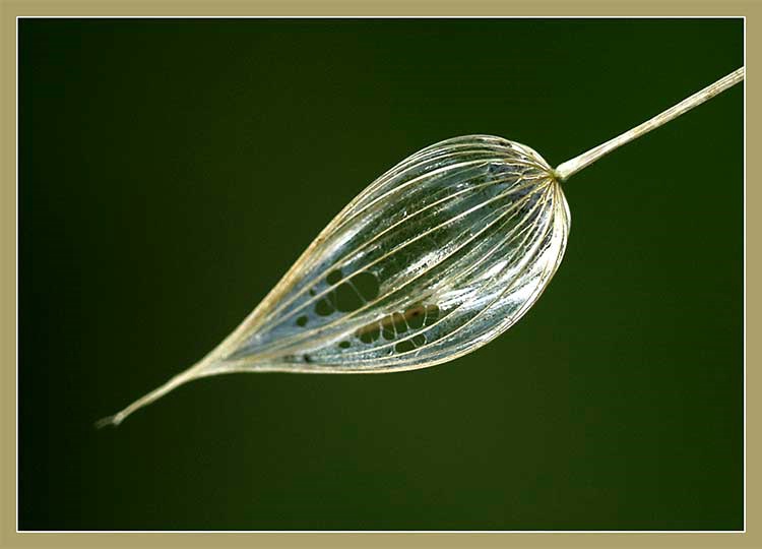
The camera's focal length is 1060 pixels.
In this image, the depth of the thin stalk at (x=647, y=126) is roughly 6.2 centimetres.
